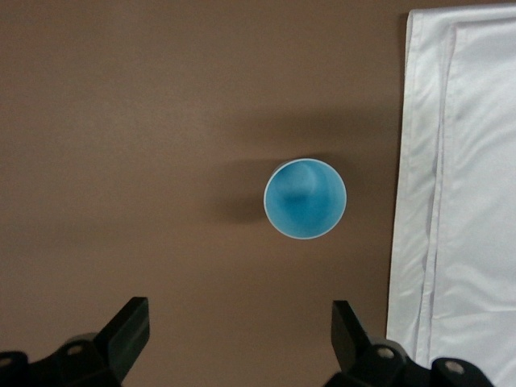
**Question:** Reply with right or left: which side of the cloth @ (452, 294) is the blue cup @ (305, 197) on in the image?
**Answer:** left

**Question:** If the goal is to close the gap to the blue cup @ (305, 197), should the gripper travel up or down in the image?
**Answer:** up

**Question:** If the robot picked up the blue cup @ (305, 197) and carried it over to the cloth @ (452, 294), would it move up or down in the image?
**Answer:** down

